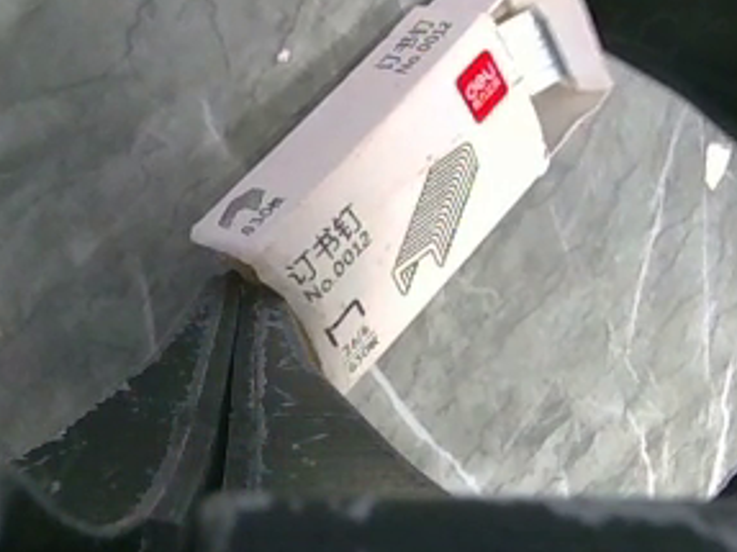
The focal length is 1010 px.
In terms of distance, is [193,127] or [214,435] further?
[193,127]

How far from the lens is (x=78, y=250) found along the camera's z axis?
0.14 metres

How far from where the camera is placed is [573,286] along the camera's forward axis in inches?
7.83

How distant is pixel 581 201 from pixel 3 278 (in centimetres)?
11.0

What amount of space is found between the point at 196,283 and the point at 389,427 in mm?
48

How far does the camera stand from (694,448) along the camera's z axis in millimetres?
234

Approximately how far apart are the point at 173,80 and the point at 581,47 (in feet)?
0.22

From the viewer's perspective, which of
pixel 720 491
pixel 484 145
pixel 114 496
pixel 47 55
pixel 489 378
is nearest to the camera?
pixel 114 496

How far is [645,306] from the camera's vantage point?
0.699 ft

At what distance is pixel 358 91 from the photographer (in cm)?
14.7

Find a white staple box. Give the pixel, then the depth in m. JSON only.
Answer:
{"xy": [409, 157], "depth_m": 0.144}

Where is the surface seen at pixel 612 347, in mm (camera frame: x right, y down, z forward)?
(49, 14, 210)

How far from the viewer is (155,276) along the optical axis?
145 mm

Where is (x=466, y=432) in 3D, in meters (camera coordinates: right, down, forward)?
(0.018, 0.028, 0.191)

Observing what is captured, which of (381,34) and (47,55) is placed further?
(381,34)

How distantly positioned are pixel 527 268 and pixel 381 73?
58 mm

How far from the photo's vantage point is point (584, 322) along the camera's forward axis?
0.665 ft

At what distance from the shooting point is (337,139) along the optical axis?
0.461 feet
